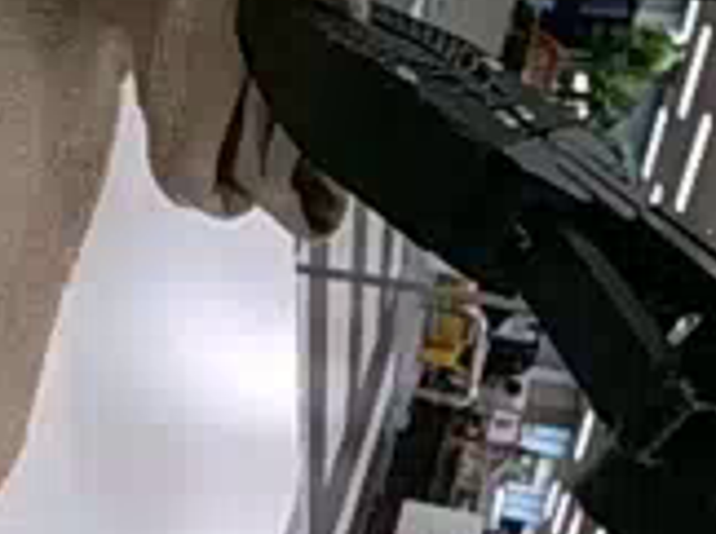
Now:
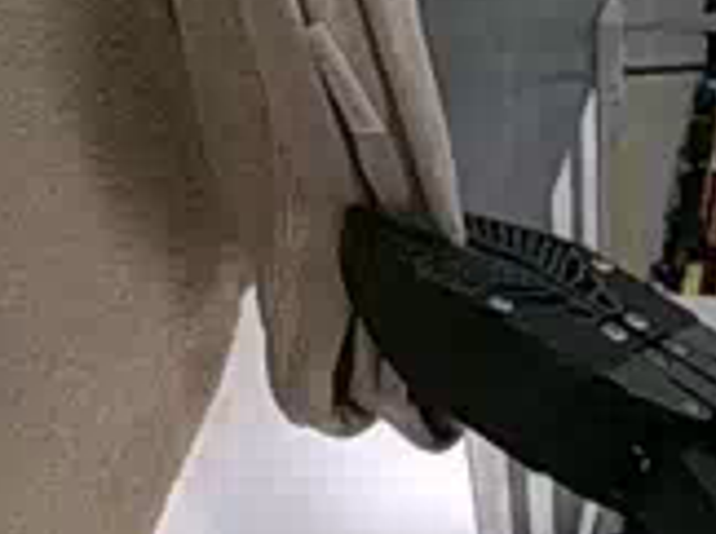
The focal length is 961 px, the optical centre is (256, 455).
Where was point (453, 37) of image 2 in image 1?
out of view
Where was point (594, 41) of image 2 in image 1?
out of view
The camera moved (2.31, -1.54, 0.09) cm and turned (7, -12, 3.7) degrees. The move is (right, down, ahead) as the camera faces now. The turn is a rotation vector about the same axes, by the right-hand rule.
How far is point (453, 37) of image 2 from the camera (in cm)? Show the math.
Match in image 1: out of view, so can't triangulate
Depth ≈ 334.0 cm
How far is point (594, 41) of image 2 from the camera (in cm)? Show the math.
Match in image 1: out of view, so can't triangulate
Depth ≈ 568.8 cm
